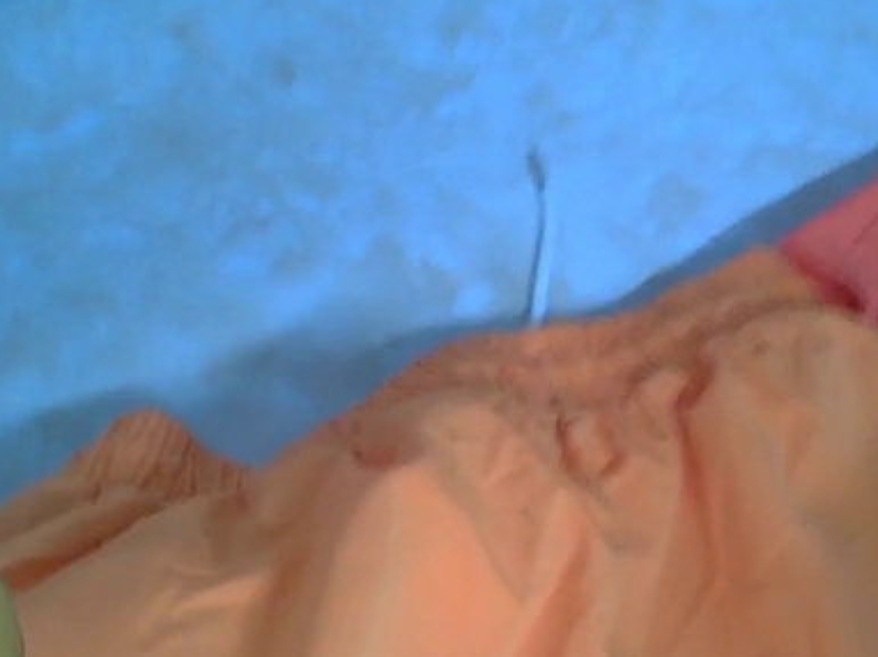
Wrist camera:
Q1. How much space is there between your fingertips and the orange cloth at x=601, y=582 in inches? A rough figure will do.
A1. 6 inches

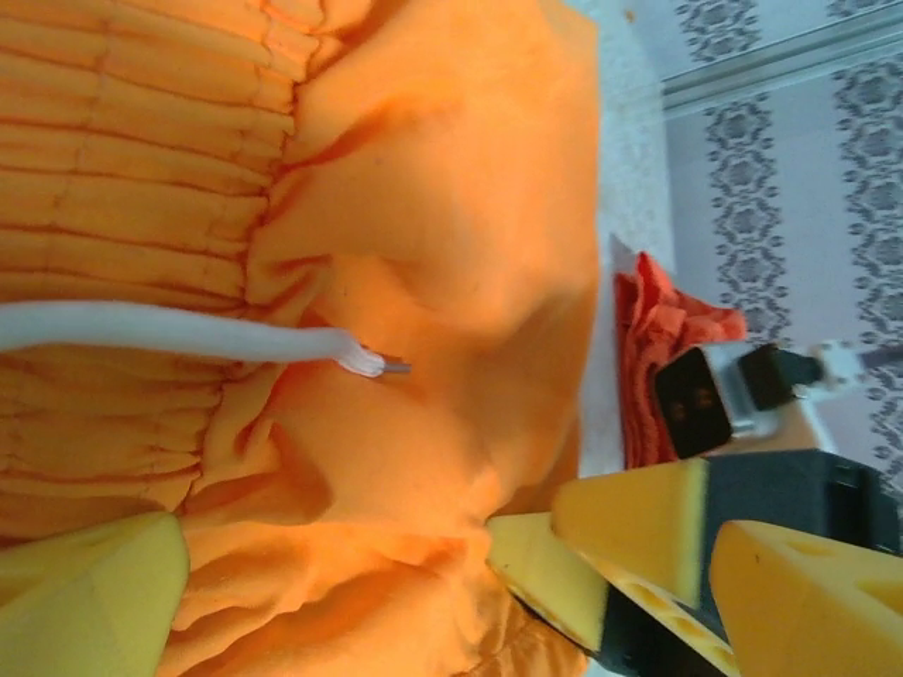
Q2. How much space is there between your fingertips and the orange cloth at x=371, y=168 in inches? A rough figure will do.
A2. 4 inches

